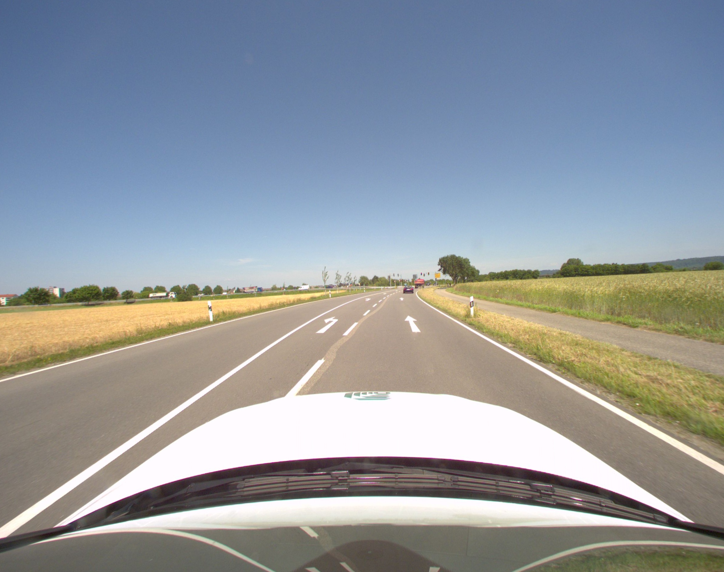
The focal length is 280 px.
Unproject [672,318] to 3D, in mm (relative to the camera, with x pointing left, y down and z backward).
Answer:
(-10972, 1132, -9950)

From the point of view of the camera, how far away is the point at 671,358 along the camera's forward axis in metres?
5.18

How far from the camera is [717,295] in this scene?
28.9 ft

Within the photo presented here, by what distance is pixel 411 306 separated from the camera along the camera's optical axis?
763 inches

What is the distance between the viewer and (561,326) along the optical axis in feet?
30.6

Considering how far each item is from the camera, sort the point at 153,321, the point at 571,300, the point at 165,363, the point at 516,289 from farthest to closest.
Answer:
the point at 516,289
the point at 153,321
the point at 571,300
the point at 165,363

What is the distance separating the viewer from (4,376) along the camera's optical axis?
16.9 ft

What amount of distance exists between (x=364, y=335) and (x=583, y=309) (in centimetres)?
1059

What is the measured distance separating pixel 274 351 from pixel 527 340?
6.16 metres

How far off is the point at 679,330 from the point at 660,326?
65 centimetres

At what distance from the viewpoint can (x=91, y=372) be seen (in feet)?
17.2

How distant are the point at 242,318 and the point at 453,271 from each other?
236 feet

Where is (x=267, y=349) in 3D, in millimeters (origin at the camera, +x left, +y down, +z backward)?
(2250, 1493, -6783)

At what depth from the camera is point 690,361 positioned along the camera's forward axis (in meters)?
5.17

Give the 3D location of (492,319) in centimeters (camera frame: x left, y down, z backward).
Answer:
(-517, 130, -1117)

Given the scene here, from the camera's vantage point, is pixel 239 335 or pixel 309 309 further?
pixel 309 309

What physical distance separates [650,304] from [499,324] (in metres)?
6.45

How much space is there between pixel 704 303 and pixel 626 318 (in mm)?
2014

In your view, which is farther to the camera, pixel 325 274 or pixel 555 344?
pixel 325 274

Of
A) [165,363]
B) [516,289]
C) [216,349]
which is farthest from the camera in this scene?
[516,289]

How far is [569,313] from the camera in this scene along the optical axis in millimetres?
12810

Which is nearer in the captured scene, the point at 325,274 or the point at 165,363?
the point at 165,363

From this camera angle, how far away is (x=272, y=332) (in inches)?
371
